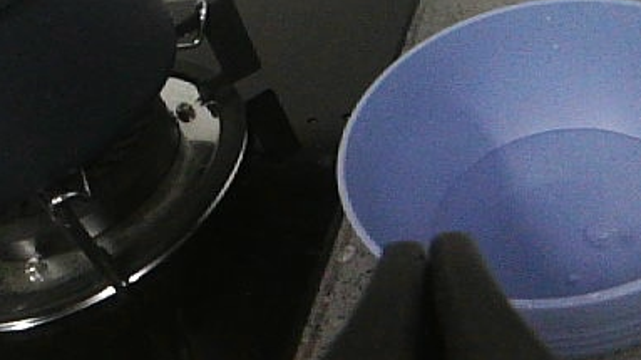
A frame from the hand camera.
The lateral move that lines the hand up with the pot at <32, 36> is 144 millimeters to the left.
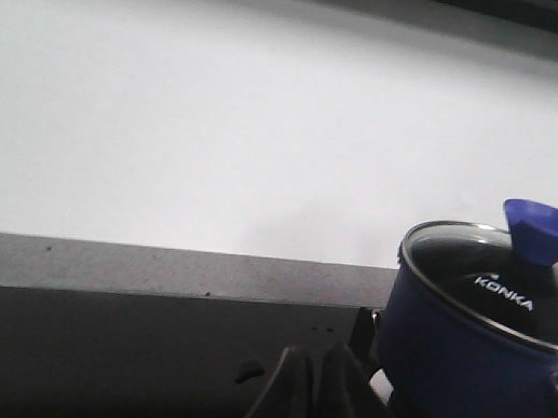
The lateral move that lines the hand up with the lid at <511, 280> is 121 millimeters to the right.
